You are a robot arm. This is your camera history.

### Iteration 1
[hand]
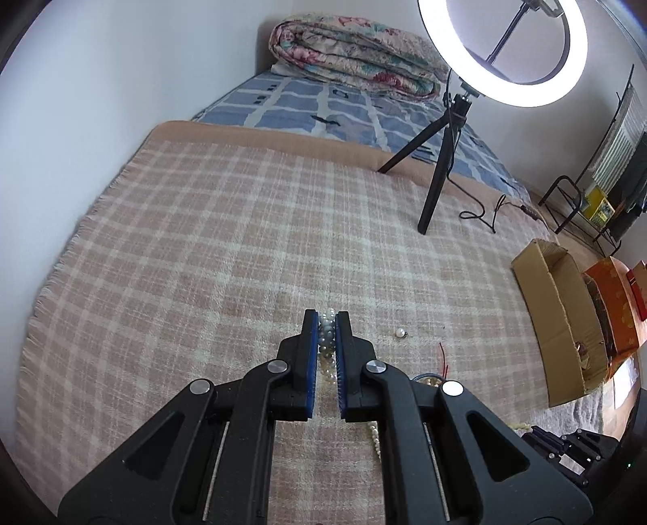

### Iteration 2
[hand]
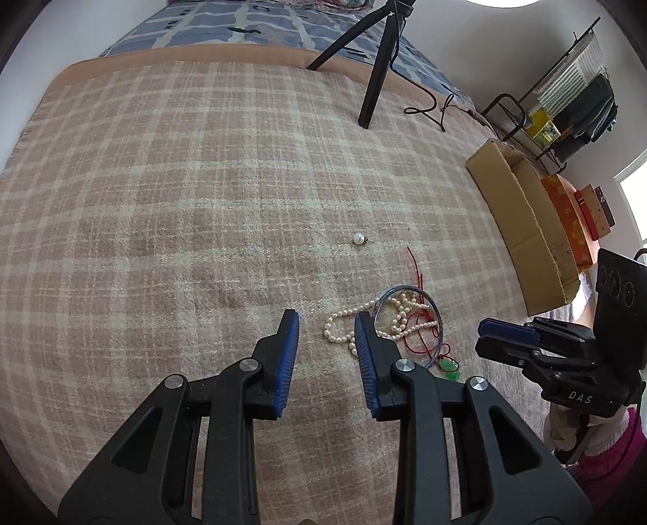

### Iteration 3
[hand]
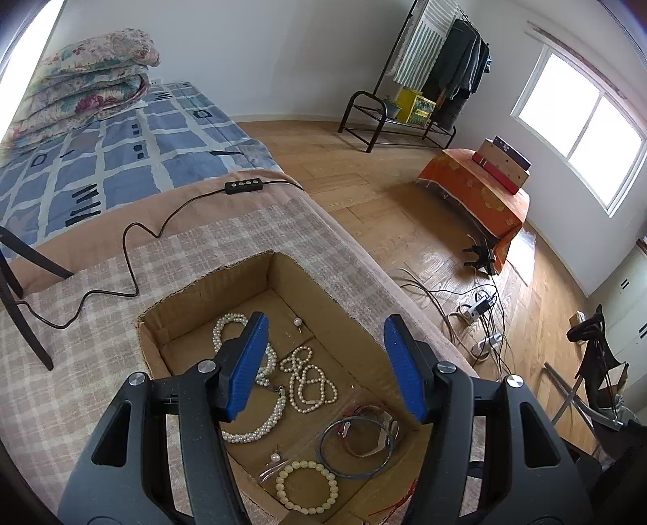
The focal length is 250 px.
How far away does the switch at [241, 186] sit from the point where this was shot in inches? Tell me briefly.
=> Roughly 15.8 inches.
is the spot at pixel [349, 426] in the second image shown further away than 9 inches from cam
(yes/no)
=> no
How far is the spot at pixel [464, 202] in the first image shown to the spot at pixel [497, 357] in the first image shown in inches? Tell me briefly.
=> roughly 11.7 inches
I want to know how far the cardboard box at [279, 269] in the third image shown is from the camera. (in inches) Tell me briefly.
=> About 10.5 inches.
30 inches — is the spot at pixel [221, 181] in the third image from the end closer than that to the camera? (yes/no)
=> yes
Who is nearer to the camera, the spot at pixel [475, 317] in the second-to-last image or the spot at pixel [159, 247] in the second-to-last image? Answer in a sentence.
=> The spot at pixel [159, 247] in the second-to-last image is nearer the lens.
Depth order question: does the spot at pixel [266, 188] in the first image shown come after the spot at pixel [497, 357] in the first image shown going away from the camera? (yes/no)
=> yes
